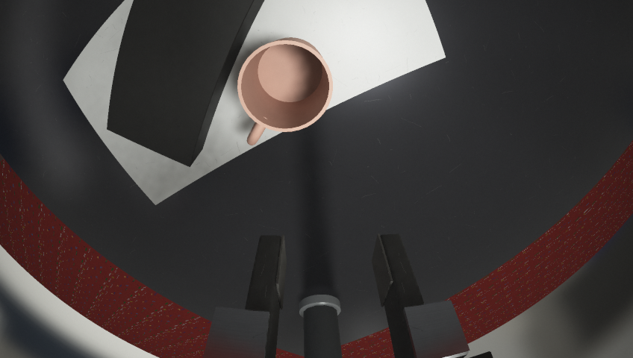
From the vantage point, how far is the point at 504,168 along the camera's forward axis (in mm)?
350

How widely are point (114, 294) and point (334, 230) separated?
2701 millimetres

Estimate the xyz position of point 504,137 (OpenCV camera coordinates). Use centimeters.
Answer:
(28.8, -6.3, 31.8)

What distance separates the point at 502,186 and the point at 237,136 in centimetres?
43.2

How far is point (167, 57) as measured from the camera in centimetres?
20.1

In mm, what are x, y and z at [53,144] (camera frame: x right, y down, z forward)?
(-459, -61, 280)

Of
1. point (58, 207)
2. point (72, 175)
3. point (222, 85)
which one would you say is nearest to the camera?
point (222, 85)

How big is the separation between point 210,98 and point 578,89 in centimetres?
57.3

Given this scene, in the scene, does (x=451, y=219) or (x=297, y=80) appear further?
(x=451, y=219)

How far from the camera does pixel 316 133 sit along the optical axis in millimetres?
308

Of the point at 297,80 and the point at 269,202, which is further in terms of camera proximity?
the point at 269,202

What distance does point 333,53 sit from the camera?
255 millimetres

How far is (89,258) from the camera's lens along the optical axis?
5.028 feet

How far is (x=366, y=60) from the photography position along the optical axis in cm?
26.0

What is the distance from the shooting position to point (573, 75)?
0.254 m

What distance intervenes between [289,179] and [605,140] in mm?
718

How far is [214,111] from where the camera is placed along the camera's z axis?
0.911 ft
